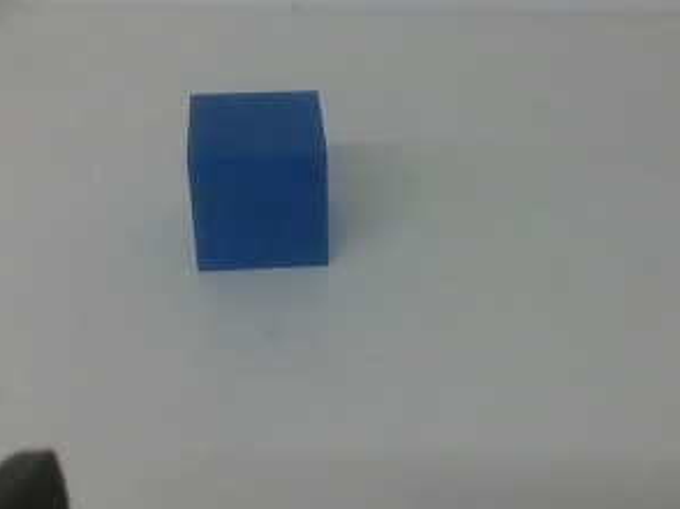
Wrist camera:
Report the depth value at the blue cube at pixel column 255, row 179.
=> 378 mm
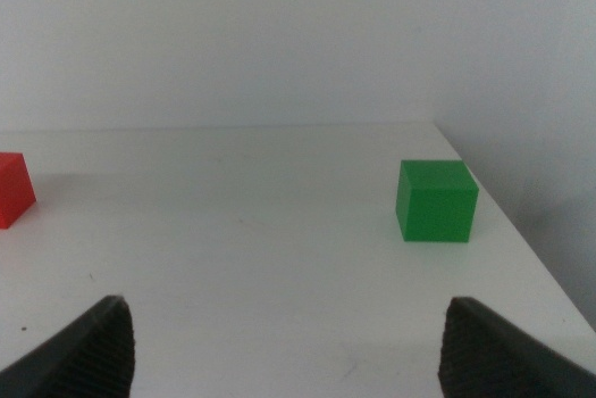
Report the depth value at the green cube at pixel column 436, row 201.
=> 399 mm
